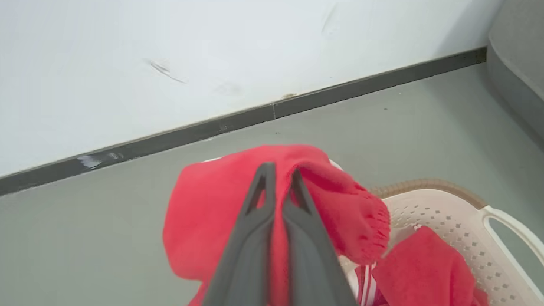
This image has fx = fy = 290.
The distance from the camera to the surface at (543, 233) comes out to 0.42 m.
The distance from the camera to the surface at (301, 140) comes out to 0.55 m.
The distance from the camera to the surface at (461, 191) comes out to 0.31 m.
